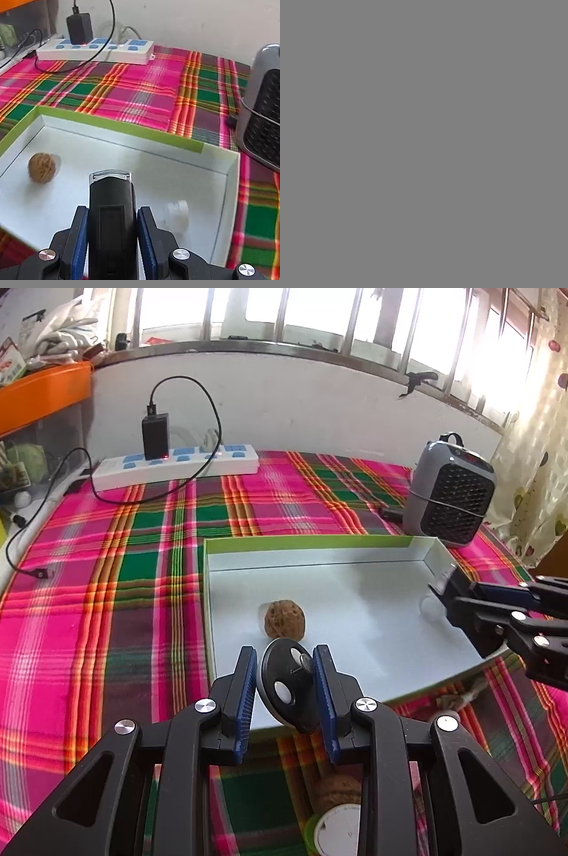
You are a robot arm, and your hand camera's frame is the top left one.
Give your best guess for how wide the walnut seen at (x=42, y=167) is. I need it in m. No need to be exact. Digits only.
0.03

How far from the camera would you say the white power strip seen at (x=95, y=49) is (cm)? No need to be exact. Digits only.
39

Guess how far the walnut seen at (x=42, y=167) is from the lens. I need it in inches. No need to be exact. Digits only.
8

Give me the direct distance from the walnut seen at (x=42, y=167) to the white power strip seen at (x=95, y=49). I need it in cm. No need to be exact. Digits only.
29

